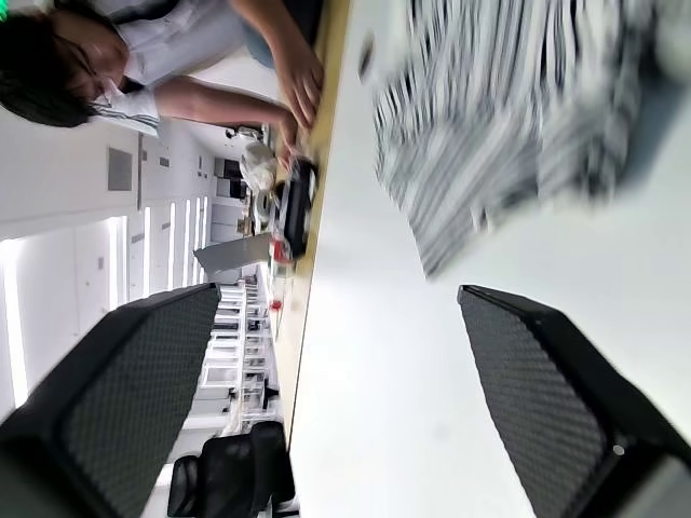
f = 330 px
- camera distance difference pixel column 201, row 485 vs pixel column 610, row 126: 1414 millimetres
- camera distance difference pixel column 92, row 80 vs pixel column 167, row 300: 597 millimetres
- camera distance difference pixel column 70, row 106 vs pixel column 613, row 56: 543 millimetres
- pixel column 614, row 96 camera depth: 116 millimetres
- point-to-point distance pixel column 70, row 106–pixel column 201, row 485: 1587 millimetres
